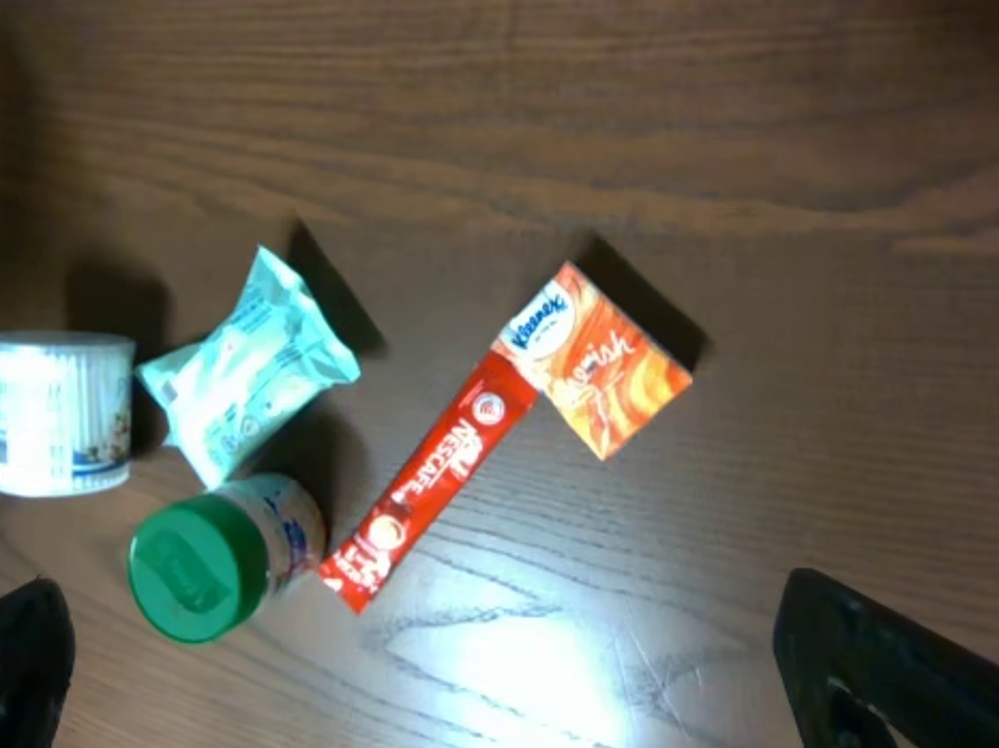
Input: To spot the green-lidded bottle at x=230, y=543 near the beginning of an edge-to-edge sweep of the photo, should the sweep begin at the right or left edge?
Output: Left
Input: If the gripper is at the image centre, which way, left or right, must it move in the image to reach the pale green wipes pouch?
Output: Left
